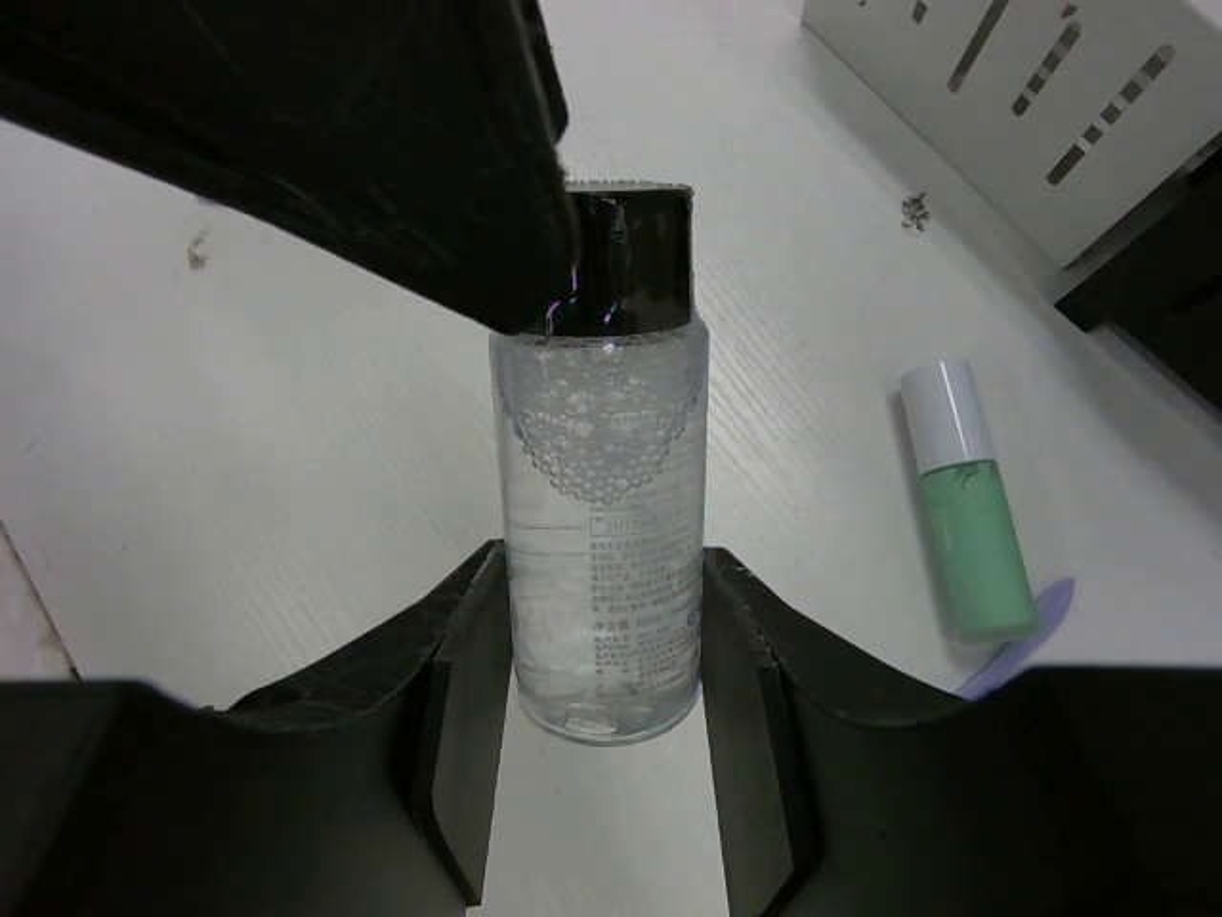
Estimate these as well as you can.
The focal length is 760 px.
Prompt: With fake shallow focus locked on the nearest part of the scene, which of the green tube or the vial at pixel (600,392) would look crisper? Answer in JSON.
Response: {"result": "the vial"}

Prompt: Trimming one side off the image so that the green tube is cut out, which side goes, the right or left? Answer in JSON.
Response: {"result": "right"}

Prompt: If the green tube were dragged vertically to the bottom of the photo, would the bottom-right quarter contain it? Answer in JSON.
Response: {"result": "yes"}

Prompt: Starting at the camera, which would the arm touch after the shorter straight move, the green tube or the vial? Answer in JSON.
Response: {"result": "the vial"}

